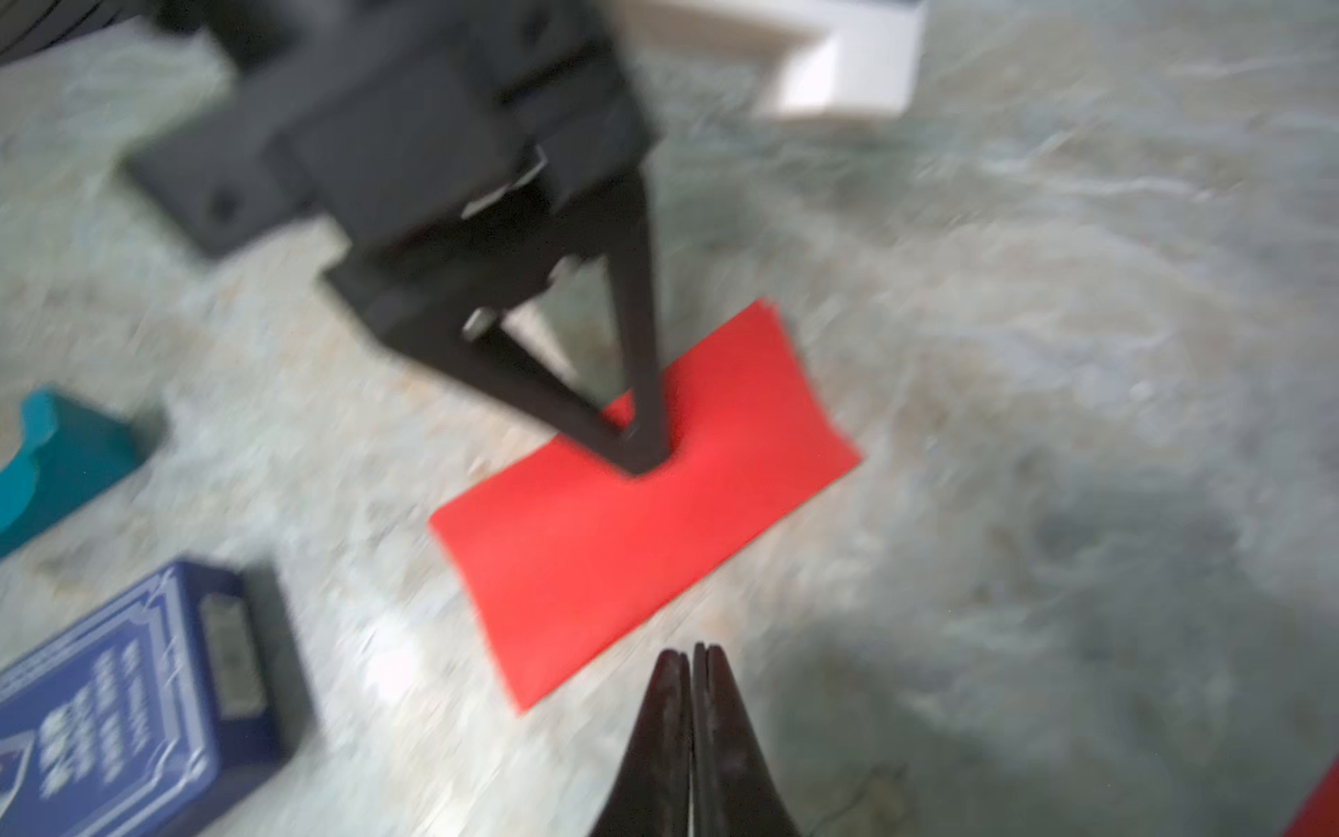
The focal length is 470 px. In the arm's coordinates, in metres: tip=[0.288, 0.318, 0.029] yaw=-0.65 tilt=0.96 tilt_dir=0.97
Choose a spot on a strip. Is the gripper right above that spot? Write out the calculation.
Strip: at (614, 536)
Where the gripper would land: (693, 681)
Offset right in the picture ≈ -0.022 m
Offset up in the picture ≈ 0.034 m
Picture right, in the arm's axes = (cos(yaw), sin(yaw)) = (cos(-0.65), sin(-0.65)) = (0.796, -0.605)
Picture up, in the arm's axes = (-sin(yaw), cos(yaw)) = (0.605, 0.796)
Move = offset right × picture right + offset up × picture up = -0.022 × (0.796, -0.605) + 0.034 × (0.605, 0.796) = (0.003, 0.040) m
New position = tip + move = (0.288, 0.318) + (0.003, 0.040) = (0.291, 0.358) m
Distance to move = √(0.003² + 0.040²) = 0.040 m
Lined up (within 0.02 m)? 0.040 ≥ 0.02, so no
